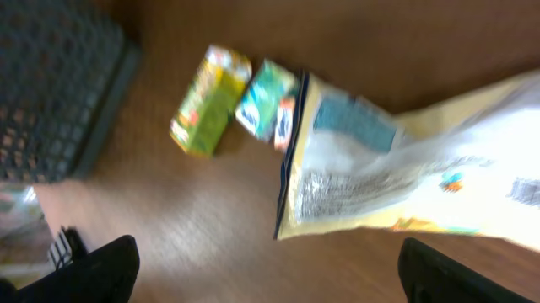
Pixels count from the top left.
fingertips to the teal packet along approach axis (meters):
0.23
